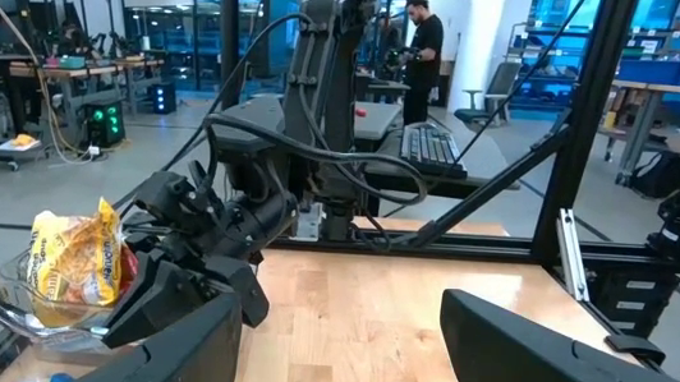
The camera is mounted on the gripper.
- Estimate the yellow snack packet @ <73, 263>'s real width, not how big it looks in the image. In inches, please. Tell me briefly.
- About 3.8 inches across.
